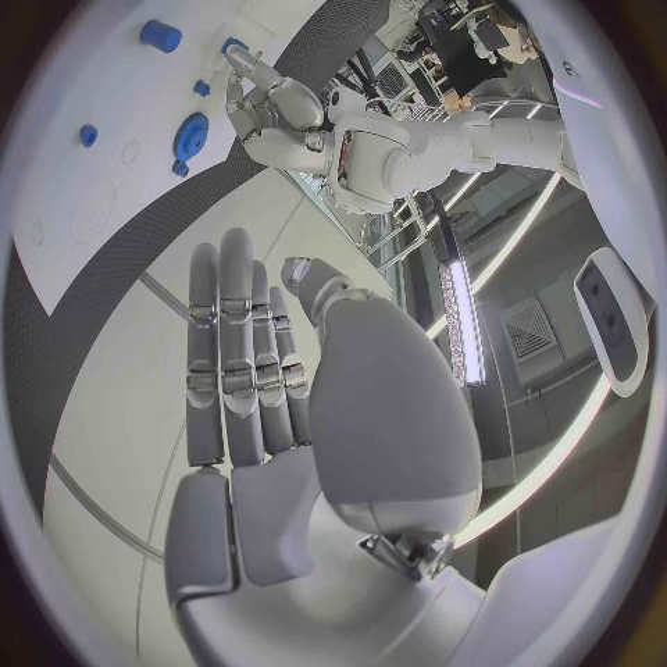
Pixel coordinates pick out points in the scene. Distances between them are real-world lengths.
> Point (278,217) from point (277,189), distance? Round it.
20 cm
> how far between point (278,238) and point (366,271)
Round it.
75 cm
> So how far away from us is point (278,238) in this picture? Round it.
123 cm
> Are the camera and point (278,217) less than 80 cm apart? Answer yes or no.
no
> For point (277,189) and point (366,271), whose distance to the camera is larger?
point (366,271)
> Which sits further from the lens, point (446,223) or point (168,423)?
point (168,423)
> Where along the depth axis is point (210,202), counting from the camera? Round it.
39 cm
